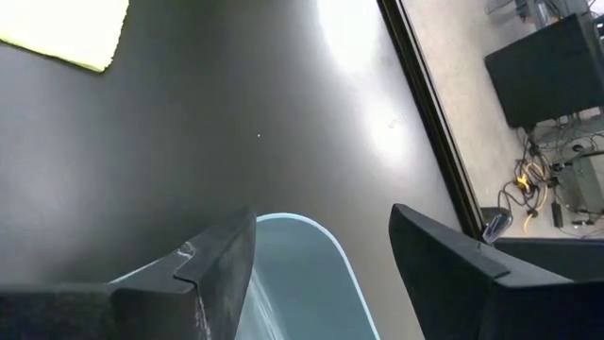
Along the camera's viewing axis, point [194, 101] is 28.4cm out.
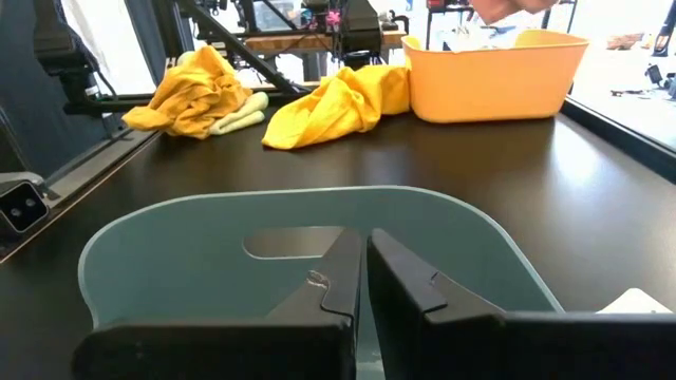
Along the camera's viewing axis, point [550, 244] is 30.9cm out.
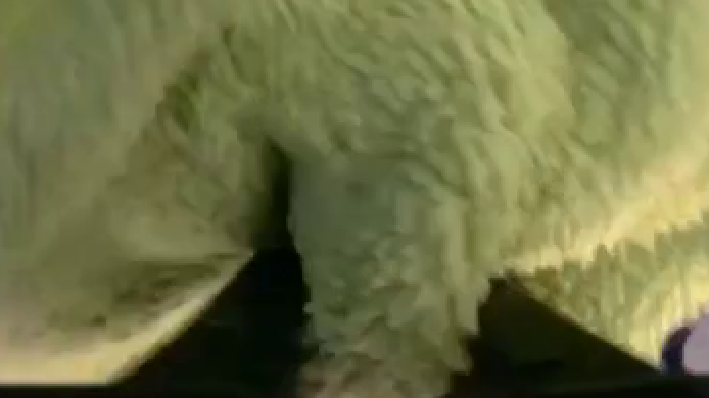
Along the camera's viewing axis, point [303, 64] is 8.7cm out.
